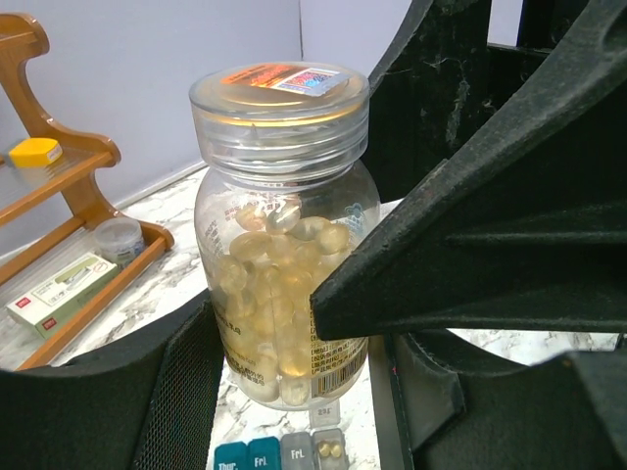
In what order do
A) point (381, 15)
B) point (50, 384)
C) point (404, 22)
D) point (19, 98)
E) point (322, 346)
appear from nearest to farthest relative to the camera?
point (50, 384), point (322, 346), point (404, 22), point (19, 98), point (381, 15)

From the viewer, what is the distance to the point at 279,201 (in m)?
0.082

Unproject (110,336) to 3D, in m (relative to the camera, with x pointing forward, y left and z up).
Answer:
(0.457, 0.248, -0.115)

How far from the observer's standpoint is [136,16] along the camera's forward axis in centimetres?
59.1

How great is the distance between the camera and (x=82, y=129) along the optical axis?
602 millimetres

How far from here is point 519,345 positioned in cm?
43.3

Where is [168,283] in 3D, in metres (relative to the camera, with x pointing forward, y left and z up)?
(0.523, 0.202, -0.059)

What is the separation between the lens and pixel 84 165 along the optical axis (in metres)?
0.458

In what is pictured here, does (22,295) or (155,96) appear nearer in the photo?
(22,295)

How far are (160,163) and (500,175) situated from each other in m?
0.755

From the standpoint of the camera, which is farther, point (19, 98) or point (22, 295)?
point (22, 295)

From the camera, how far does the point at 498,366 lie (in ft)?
0.216

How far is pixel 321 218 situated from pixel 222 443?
35.0 cm

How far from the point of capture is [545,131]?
6.6 cm

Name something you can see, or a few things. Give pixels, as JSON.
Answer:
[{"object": "clear round pill bottle", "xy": [279, 245]}]

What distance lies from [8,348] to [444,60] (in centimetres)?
54.9

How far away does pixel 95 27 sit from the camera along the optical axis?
556 millimetres

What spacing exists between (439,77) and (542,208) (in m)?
0.070
